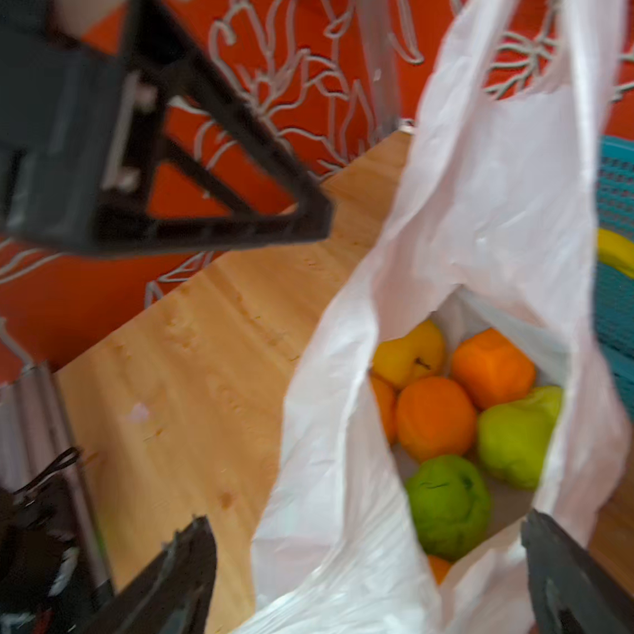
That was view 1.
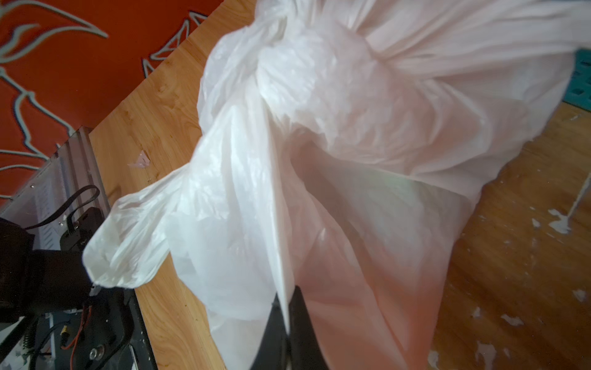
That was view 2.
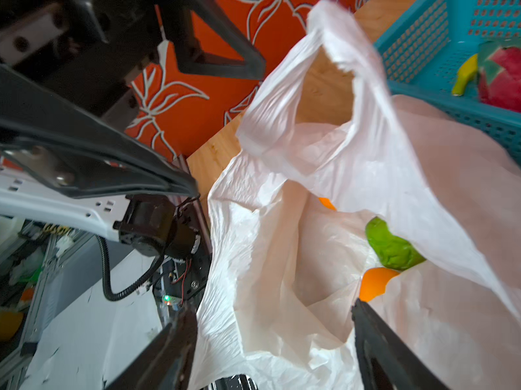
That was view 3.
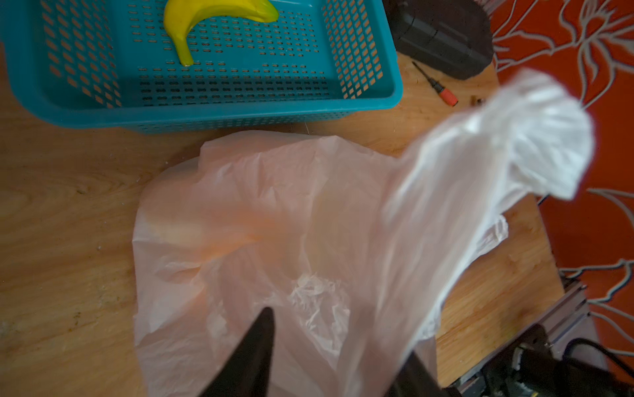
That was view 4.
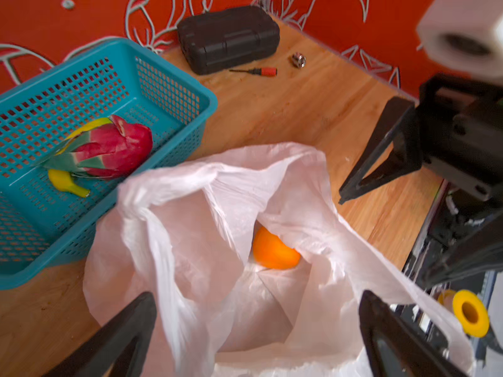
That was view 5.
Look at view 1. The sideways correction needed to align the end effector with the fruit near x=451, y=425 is 0.07 m to the right.
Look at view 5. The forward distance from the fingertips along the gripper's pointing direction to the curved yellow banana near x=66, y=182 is 0.25 m.
